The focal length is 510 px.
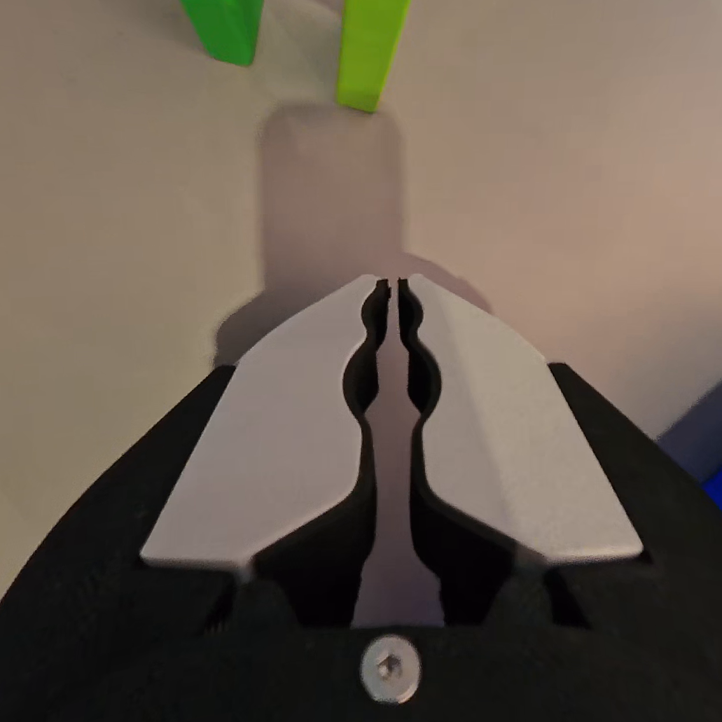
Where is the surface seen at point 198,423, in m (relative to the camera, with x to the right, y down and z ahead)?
(-0.026, 0.009, 0.088)

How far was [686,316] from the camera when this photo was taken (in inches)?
7.24

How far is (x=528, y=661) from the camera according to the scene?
0.053 m

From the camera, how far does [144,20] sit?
160mm

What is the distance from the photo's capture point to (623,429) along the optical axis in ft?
0.268

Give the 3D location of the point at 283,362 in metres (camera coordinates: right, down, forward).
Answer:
(-0.014, -0.001, 0.099)

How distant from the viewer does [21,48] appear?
15.9cm

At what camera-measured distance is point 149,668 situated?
5.5cm

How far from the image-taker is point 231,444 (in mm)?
83

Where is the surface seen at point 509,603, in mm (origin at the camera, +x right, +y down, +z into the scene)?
(18, 27, 61)

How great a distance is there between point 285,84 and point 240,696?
168 mm

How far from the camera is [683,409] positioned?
0.618ft

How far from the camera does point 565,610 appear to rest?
0.062m
